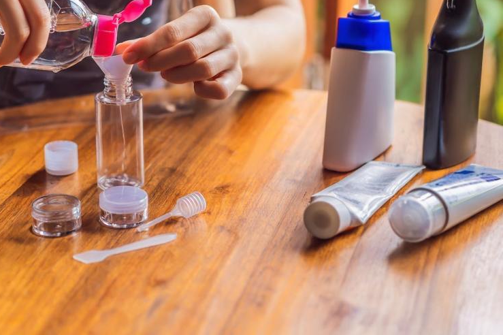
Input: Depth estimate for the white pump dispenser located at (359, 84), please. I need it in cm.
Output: 88.5
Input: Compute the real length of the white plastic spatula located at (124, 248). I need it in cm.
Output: 7.2
